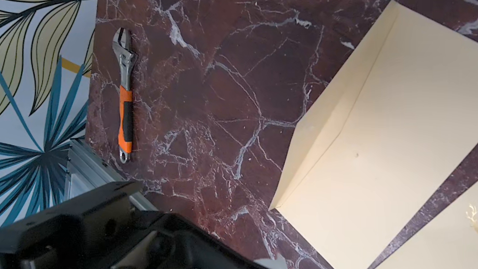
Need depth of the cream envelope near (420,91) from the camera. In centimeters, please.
25.2
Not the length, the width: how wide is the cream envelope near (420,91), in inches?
5.0
